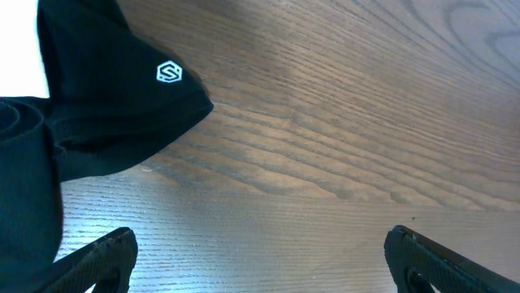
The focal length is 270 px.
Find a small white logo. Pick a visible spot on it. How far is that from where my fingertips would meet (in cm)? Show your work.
Where the fingertips would meet: pixel (259, 240), depth: about 9.5 cm
Small white logo: pixel (168, 69), depth: about 18.9 cm
Forward = object depth - fingertip depth = 18.9 - 9.5 = 9.4 cm
Right of the fingertips: about -6.6 cm
Down from the fingertips: about -8.9 cm
Distance = sqrt(forward^2 + right^2 + down^2) = sqrt(9.4^2 + (-6.6)^2 + (-8.9)^2) = 14.5 cm
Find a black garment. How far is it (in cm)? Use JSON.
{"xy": [114, 114], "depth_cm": 17.3}
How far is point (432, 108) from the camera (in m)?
0.333
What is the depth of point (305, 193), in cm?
25.9
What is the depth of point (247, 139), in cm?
23.0
